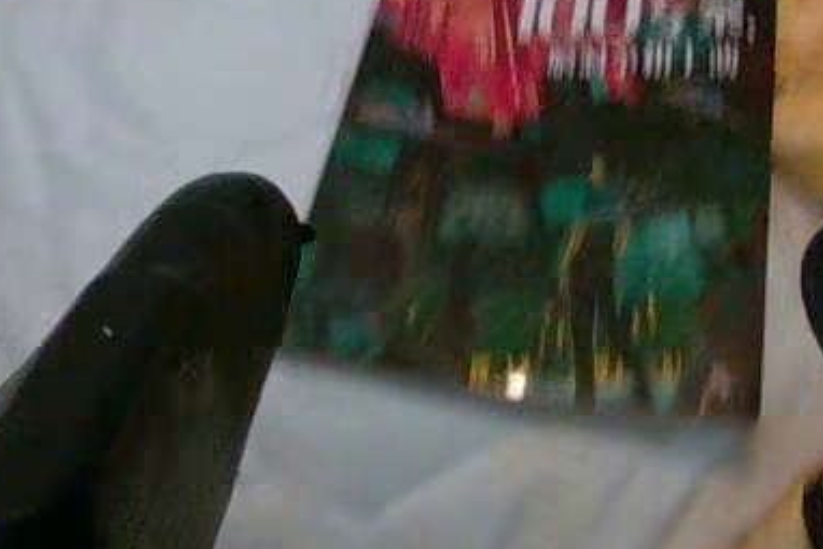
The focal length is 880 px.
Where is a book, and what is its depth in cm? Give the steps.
Location: (539, 212)
Edges: (342, 121), (770, 140)
Apparent span = √((770 − 342)² + (140 − 121)²) = 428 px
Real span ≈ 14.0 cm
Distance = focal length × real span / apparent span = 880 × 14.0 / 428 = 28.8 cm
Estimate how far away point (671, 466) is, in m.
0.254
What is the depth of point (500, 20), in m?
0.313
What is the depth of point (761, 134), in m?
0.269
